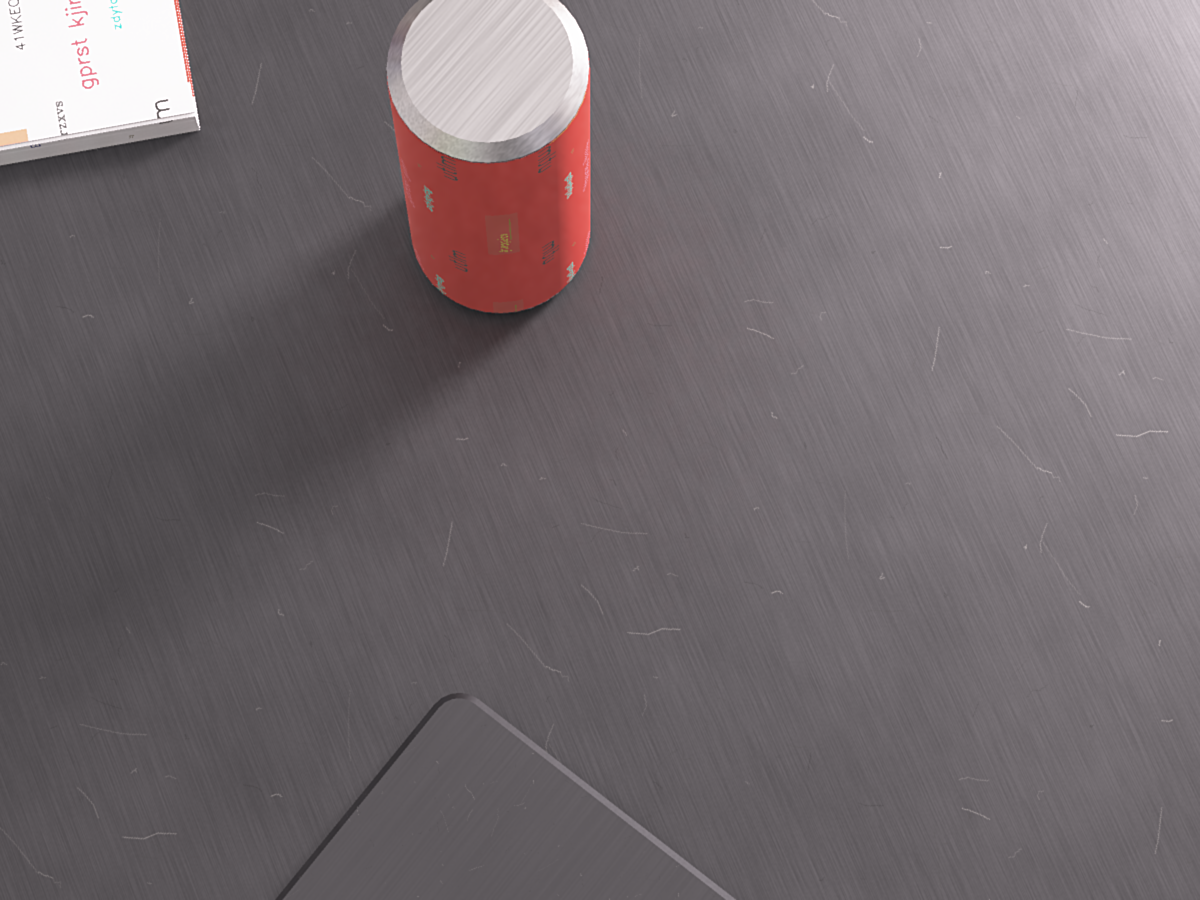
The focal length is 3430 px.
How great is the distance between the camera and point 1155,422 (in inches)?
39.71

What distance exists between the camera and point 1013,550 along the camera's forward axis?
0.998 meters

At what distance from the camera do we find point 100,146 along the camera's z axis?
1.031 metres

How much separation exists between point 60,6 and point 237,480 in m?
0.155

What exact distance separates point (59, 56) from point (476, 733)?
241 mm

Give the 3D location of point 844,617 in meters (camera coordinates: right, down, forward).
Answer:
(0.071, 0.048, 0.993)

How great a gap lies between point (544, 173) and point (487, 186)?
0.62 inches

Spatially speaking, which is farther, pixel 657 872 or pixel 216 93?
pixel 216 93

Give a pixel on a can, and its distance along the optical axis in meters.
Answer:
(493, 147), 0.890 meters

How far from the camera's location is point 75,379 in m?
1.012

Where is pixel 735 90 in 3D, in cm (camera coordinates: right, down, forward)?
(4.1, -10.9, 103.7)

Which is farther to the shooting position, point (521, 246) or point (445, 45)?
point (521, 246)

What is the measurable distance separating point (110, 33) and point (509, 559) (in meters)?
0.200

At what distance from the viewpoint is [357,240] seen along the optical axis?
40.31 inches

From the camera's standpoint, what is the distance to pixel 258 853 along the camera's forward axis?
97.4 centimetres

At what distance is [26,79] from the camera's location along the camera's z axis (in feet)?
3.361

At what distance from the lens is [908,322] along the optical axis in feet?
3.337

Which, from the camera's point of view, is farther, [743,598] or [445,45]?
[743,598]
